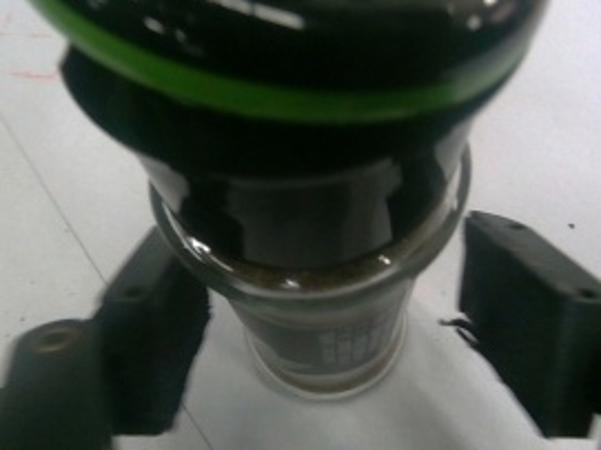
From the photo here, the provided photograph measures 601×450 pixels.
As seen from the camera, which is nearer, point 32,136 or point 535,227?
point 535,227

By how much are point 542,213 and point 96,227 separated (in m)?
0.136

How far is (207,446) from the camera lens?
0.118 m

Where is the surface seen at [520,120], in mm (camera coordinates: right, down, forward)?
(71, -34, 157)

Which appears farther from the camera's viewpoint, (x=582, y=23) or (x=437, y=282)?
(x=582, y=23)

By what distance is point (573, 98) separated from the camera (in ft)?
0.524

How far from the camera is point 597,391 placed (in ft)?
0.222

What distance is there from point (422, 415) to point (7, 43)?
212 millimetres

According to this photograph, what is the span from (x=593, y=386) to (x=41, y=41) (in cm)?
22.1

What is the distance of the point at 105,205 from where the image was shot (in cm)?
15.5

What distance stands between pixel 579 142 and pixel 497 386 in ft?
0.271

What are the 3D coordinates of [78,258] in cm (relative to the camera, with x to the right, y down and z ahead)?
(-6.8, 1.0, 14.6)

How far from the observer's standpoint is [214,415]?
12.1cm

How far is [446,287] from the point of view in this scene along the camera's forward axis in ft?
0.435

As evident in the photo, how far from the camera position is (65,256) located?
0.147 metres

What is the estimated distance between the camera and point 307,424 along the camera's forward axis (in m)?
0.119

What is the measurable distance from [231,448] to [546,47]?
166 mm

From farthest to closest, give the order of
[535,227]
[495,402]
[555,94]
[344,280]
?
1. [555,94]
2. [535,227]
3. [495,402]
4. [344,280]

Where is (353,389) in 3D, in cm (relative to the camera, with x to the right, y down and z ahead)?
(1.3, 4.1, 12.2)

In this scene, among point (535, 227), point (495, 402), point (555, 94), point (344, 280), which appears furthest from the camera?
point (555, 94)

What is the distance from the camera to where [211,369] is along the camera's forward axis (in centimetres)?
12.7

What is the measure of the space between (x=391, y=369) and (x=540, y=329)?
0.058 meters

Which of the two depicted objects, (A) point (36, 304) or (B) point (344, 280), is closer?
(B) point (344, 280)
